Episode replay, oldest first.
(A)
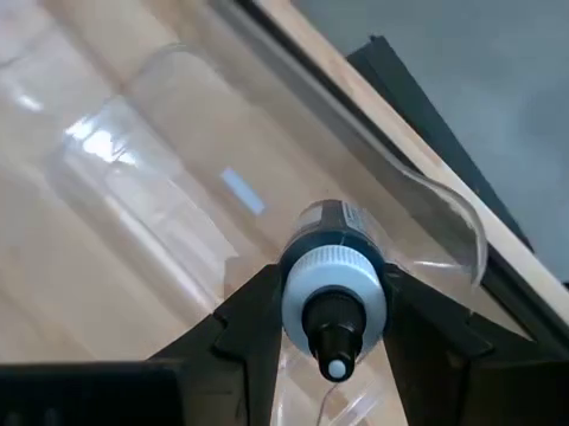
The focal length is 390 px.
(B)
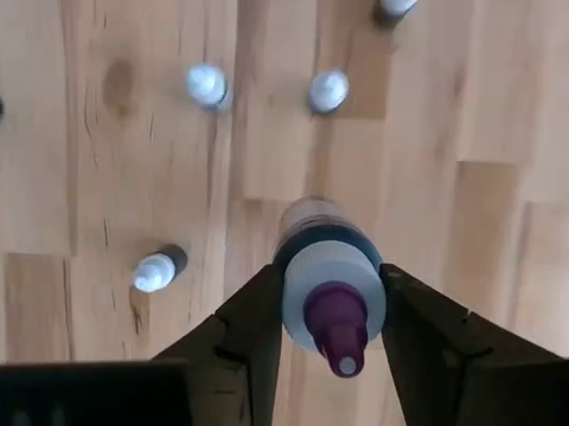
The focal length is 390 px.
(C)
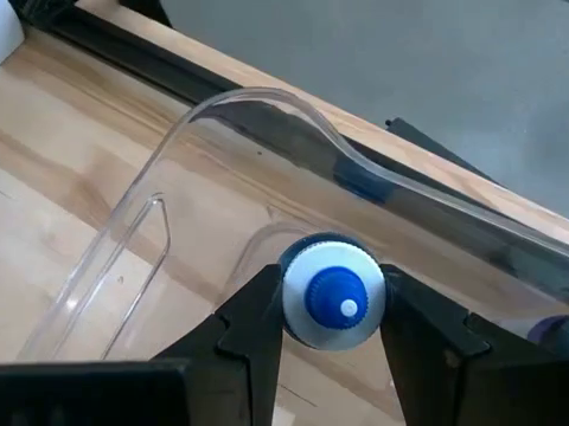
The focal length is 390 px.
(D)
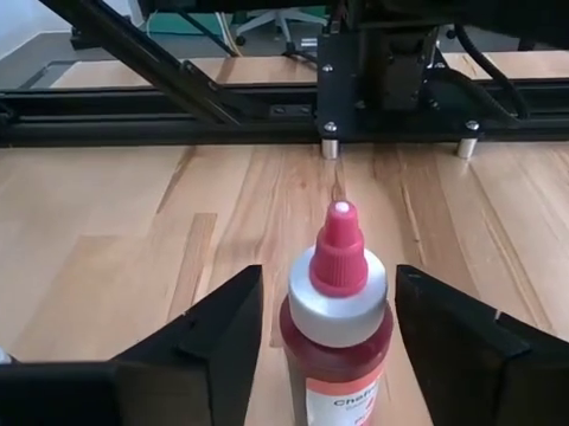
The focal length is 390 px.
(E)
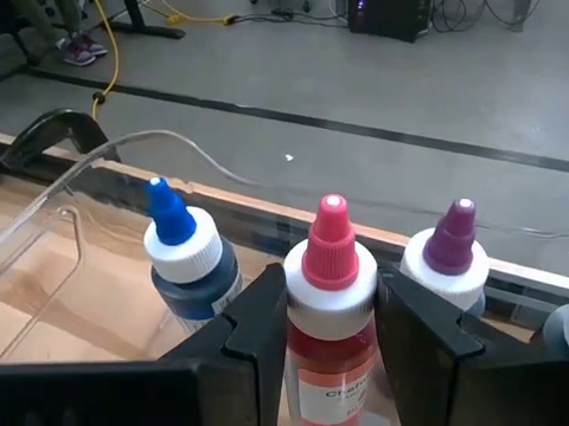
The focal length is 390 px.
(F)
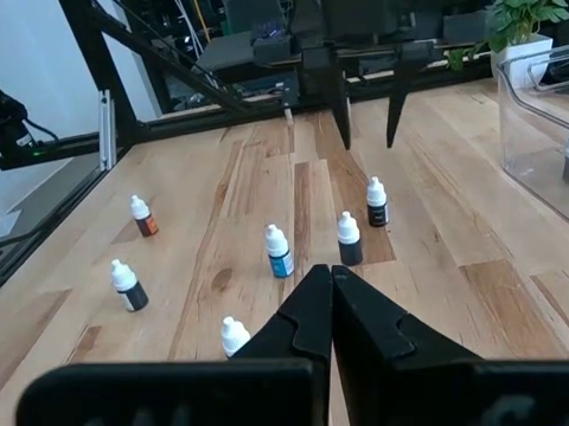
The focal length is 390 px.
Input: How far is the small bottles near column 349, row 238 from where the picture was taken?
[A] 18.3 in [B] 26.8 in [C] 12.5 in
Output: C
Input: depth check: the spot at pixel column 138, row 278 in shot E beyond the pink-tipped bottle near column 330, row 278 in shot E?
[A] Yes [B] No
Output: A
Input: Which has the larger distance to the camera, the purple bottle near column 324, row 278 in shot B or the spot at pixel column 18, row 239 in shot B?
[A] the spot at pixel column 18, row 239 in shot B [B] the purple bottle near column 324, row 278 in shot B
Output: A
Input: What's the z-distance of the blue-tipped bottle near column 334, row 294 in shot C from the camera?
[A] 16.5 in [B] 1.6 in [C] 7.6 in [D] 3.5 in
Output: D
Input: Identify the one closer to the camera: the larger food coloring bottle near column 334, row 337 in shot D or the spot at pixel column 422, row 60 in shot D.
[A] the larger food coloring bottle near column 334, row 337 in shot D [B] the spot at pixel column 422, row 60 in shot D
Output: A
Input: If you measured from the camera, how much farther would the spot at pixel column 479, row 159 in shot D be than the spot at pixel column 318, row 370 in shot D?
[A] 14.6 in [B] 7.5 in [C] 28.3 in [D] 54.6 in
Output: B
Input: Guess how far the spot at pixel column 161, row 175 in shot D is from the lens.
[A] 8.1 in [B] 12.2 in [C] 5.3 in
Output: B
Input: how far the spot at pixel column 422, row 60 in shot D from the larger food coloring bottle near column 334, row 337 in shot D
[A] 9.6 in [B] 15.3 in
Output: A
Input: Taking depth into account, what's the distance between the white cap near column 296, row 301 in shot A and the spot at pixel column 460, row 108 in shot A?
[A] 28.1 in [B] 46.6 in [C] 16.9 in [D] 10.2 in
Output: B
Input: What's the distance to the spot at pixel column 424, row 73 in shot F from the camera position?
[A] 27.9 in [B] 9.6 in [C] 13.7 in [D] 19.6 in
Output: A
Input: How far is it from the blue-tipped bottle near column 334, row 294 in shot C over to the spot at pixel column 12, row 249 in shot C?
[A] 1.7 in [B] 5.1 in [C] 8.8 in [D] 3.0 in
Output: C
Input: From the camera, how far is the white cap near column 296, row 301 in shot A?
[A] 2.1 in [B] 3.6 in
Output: B
